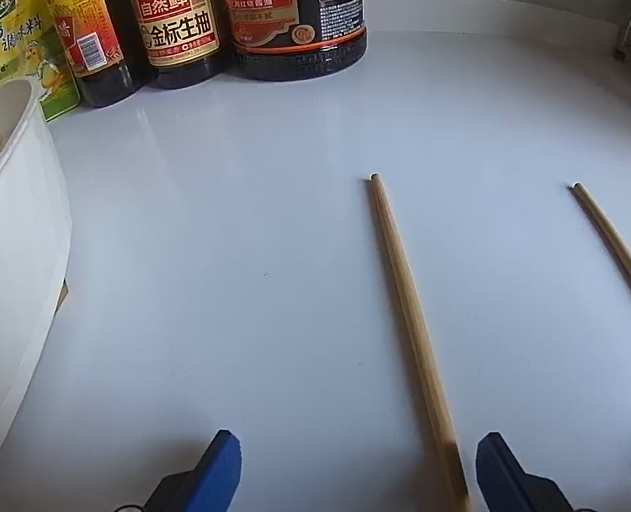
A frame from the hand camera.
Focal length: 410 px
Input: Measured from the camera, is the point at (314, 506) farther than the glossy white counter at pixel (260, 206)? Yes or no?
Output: No.
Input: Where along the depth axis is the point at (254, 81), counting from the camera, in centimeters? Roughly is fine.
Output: 28 centimeters.
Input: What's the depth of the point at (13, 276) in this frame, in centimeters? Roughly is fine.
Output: 12 centimeters.
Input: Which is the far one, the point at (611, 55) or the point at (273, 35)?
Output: The point at (611, 55).
